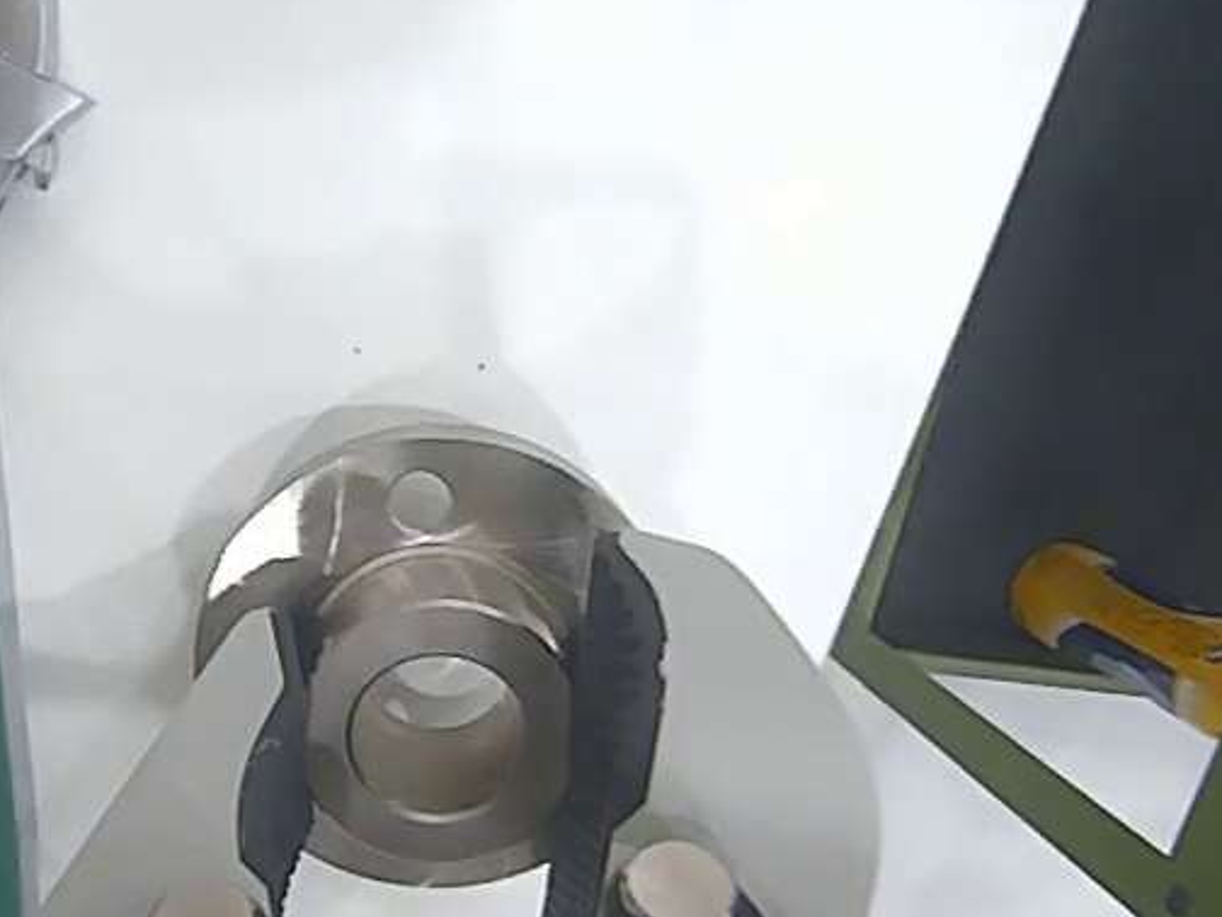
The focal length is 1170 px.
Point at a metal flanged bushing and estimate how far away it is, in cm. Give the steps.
Position in the image: (427, 554)
Endpoints: (346, 867), (444, 424)
Apparent size = sqrt((444 - 346)**2 + (867 - 424)**2) = 454 px
Actual size ~ 5.1 cm
Depth = focal length * actual size / apparent size = 1170 * 5.1 / 454 = 13.1 cm
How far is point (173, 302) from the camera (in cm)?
13.4
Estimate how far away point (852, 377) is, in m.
0.147
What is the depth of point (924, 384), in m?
0.148
